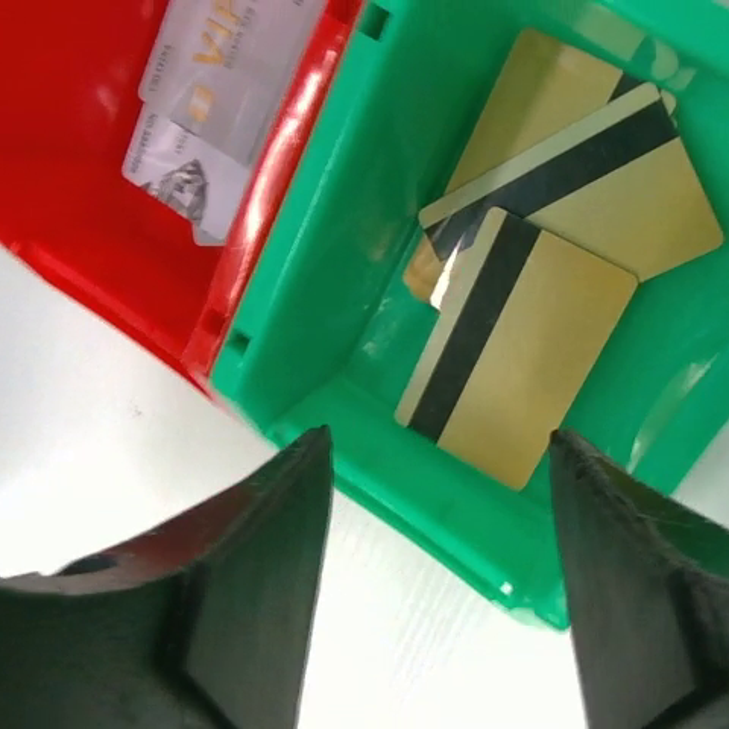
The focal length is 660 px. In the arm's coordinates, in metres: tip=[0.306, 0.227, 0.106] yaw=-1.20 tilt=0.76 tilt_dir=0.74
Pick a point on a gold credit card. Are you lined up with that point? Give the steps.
Gold credit card: pixel (536, 295)
Going straight down, the gripper lands at: (522, 369)
Error right in the image ≈ 0.005 m
Error up in the image ≈ 0.026 m
Image right, in the arm's axes = (cos(yaw), sin(yaw)) = (cos(-1.20), sin(-1.20)) = (0.362, -0.932)
Image up, in the arm's axes = (-sin(yaw), cos(yaw)) = (0.932, 0.362)
Move = error right · image right + error up · image up = 0.005 · (0.362, -0.932) + 0.026 · (0.932, 0.362) = (0.026, 0.005) m
Goal = tip + move = (0.306, 0.227) + (0.026, 0.005) = (0.332, 0.232) m
Distance to move = √(0.026² + 0.005²) = 0.026 m
Lined up (within 0.02 m)? 0.026 ≥ 0.02, so no
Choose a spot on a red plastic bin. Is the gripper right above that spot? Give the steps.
Red plastic bin: pixel (35, 105)
Going straight down, the gripper lands at: (522, 369)
Error right in the image ≈ -0.157 m
Error up in the image ≈ 0.090 m
Image right, in the arm's axes = (cos(yaw), sin(yaw)) = (cos(-1.20), sin(-1.20)) = (0.362, -0.932)
Image up, in the arm's axes = (-sin(yaw), cos(yaw)) = (0.932, 0.362)
Move = error right · image right + error up · image up = -0.157 · (0.362, -0.932) + 0.090 · (0.932, 0.362) = (0.027, 0.179) m
Goal = tip + move = (0.306, 0.227) + (0.027, 0.179) = (0.333, 0.406) m
Distance to move = √(0.027² + 0.179²) = 0.181 m
Lined up (within 0.02 m)? 0.181 ≥ 0.02, so no
